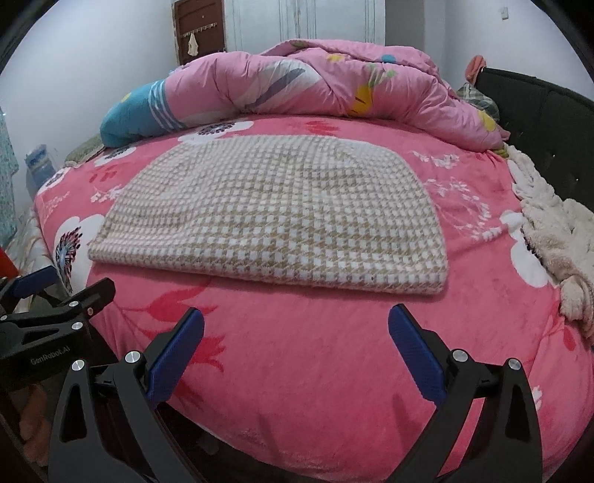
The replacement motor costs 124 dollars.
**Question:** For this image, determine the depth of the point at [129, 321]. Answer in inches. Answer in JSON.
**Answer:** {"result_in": 7.7}

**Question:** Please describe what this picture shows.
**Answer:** A bed with a pink floral cover has a beige and white checked cloth spread on it and a bunched-up pink cover behind, with black gripper jaws with blue pads in the foreground.

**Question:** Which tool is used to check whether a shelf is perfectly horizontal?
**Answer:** A spirit level

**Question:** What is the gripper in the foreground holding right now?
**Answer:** Nothing

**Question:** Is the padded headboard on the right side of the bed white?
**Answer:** No, the headboard on the right is black.

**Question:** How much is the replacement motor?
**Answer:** 124 dollars

